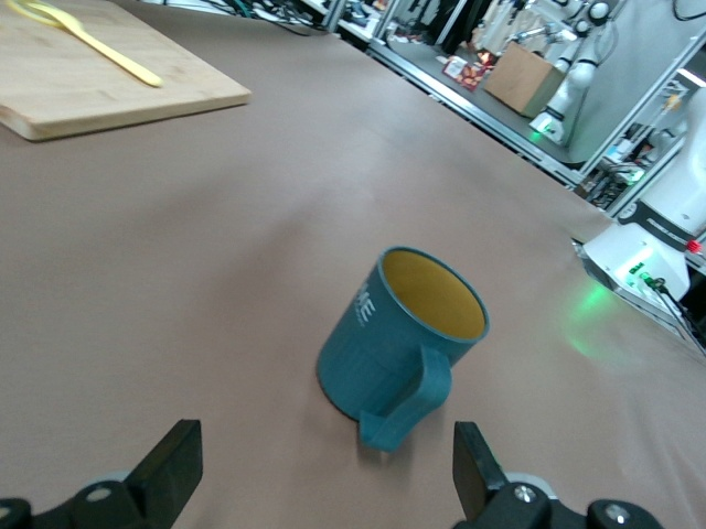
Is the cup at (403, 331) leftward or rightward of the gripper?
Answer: That's right.
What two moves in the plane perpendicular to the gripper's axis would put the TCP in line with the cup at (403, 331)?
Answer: Move the gripper 1.4 inches right and 0.9 inches up.
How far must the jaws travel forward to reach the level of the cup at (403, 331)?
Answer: Something like 2.9 inches.
